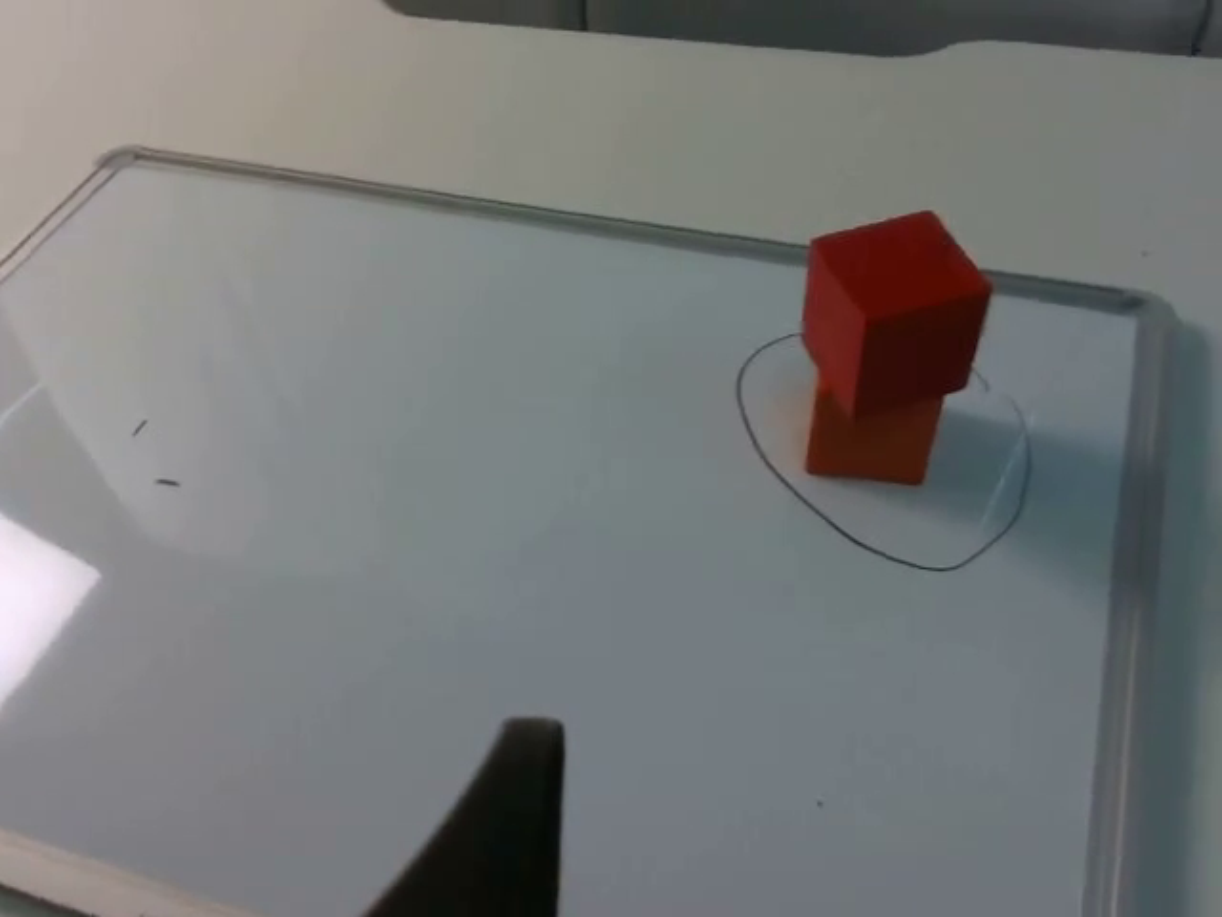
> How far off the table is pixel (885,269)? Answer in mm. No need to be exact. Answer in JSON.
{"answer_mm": 109}
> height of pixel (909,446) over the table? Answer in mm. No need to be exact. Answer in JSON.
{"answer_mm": 31}
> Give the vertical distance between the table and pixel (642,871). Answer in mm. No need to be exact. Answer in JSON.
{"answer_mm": 0}
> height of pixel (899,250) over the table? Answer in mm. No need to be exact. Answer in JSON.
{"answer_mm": 109}
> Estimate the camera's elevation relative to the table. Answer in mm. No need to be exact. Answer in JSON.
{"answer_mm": 375}
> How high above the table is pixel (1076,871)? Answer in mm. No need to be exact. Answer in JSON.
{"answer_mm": 0}
